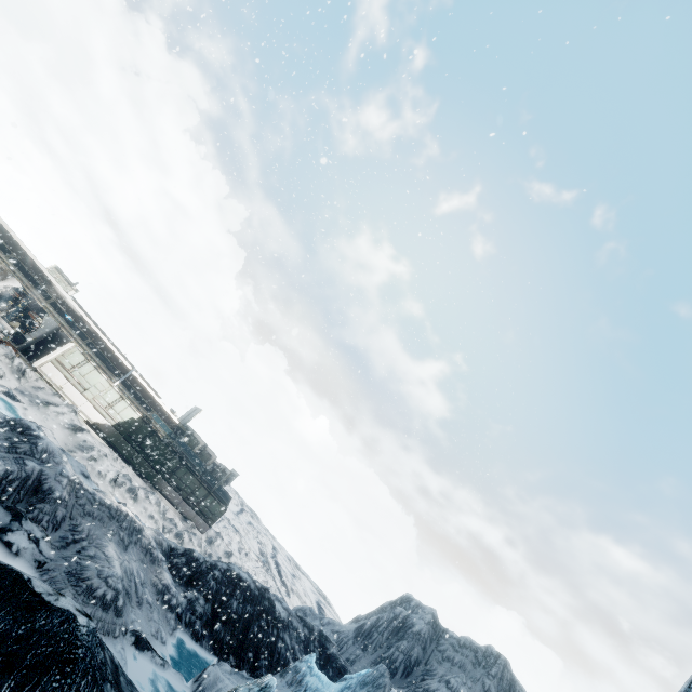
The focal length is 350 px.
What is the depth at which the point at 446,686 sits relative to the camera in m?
24.7

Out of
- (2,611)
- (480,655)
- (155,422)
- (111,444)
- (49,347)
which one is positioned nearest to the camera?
(2,611)

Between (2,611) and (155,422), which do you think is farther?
(155,422)

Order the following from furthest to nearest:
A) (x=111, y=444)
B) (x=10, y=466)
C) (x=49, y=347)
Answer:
(x=111, y=444) → (x=49, y=347) → (x=10, y=466)

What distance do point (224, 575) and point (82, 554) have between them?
32.7 ft

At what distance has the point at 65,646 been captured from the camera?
649cm

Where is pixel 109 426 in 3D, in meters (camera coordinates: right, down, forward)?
(-17.74, 6.05, 25.98)

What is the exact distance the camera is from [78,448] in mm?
20672

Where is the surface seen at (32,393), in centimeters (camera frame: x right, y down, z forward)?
(-1903, 286, 2103)

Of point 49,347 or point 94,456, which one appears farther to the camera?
point 49,347

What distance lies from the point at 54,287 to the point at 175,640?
25906 millimetres

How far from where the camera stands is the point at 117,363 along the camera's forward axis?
93.0 feet

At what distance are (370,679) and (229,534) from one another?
96.3 feet

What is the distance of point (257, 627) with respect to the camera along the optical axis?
18.9 m

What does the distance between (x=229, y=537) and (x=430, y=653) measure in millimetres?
22285

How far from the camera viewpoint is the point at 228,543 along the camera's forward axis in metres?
36.1

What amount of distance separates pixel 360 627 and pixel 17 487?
32656mm

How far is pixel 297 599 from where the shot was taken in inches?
1794

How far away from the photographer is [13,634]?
19.9 feet

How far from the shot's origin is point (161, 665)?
36.6ft

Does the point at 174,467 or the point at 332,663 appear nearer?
the point at 332,663

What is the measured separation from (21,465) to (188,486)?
19.9 metres

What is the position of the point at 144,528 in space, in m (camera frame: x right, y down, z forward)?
(-9.59, 8.66, 16.45)
